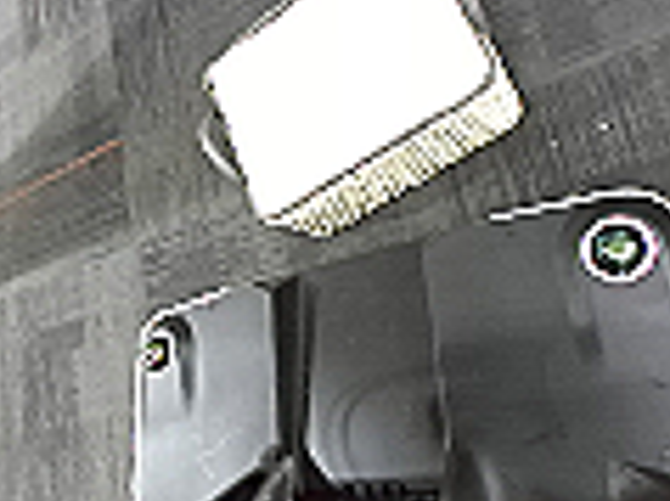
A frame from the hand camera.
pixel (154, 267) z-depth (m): 1.075
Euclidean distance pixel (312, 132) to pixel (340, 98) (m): 0.060
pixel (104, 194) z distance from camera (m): 1.181
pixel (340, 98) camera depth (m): 0.666
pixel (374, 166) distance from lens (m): 0.662
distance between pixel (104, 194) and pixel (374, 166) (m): 0.782
